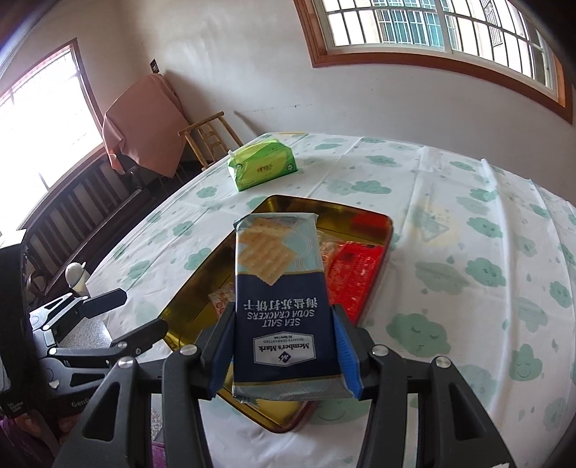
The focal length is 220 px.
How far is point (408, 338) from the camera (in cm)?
17.7
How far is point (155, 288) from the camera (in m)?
0.309
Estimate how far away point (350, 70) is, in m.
0.857
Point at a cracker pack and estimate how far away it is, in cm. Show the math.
Position in the image: (279, 288)
Endpoints: (235, 310), (329, 303)
Span in the image = sqrt((329 - 235)^2 + (310 - 303)^2) = 94 px
Real span ≈ 5.0 cm
Distance = focal length * real span / span in the image = 220 * 5.0 / 94 = 11.7 cm
